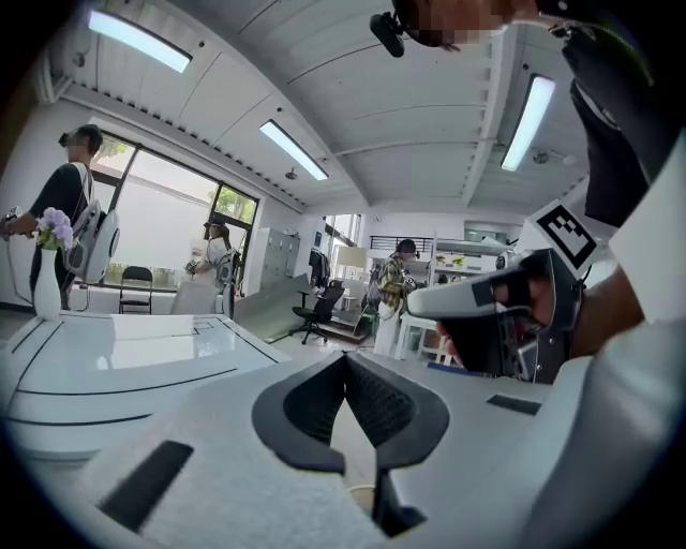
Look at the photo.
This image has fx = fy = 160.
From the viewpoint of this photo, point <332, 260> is 573 cm away.
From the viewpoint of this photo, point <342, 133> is 174 cm away.
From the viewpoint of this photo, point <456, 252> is 267 cm away.
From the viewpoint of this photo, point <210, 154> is 192 cm away.
